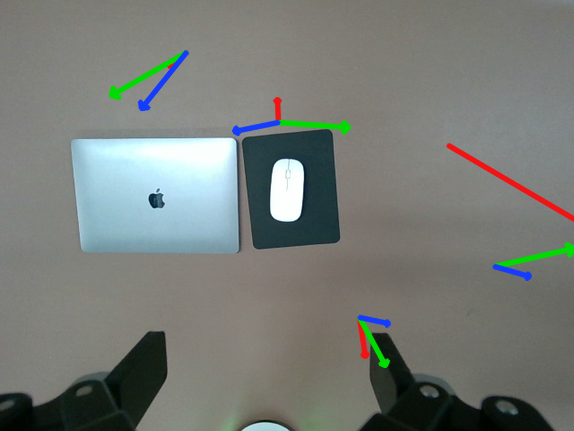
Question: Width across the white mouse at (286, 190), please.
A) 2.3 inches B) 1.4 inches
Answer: A

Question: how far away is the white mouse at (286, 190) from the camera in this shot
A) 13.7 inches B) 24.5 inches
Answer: B

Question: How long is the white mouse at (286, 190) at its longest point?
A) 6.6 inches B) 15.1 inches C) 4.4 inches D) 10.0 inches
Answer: C

